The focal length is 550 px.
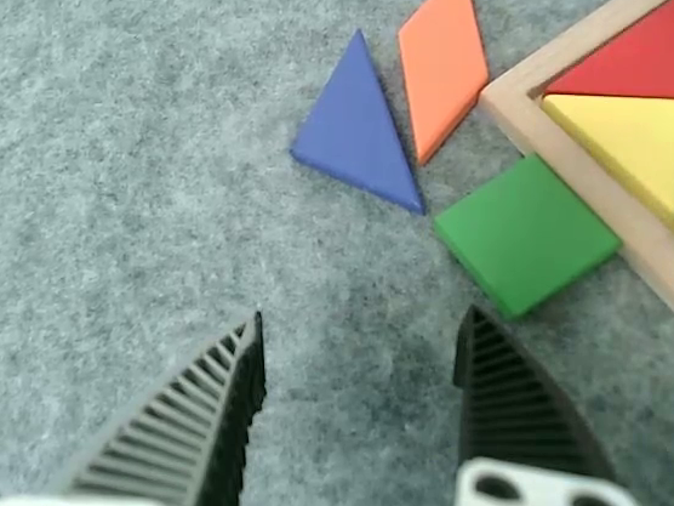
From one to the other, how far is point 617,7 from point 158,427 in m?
0.18

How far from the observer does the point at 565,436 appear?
87 millimetres

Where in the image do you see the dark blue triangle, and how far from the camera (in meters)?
(353,130), 0.172 meters

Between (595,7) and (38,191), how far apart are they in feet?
0.66

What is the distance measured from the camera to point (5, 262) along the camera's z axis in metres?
0.19

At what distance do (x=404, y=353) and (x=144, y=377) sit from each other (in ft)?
0.26

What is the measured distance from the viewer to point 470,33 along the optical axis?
176 mm

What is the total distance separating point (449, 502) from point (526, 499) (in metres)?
0.08

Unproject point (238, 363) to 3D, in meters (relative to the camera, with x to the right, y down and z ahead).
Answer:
(-0.019, 0.021, 0.105)

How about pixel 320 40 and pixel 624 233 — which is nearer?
pixel 624 233

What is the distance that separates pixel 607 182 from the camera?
154 mm

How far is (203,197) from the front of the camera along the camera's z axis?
7.24 inches

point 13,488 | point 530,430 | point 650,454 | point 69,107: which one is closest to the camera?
point 530,430

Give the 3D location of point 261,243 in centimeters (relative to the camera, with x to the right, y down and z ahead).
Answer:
(-2.4, -0.3, 17.5)

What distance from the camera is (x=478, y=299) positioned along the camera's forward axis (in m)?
0.16

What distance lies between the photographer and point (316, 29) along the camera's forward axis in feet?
0.65

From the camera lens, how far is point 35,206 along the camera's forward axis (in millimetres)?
192

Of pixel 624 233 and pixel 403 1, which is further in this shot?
pixel 403 1
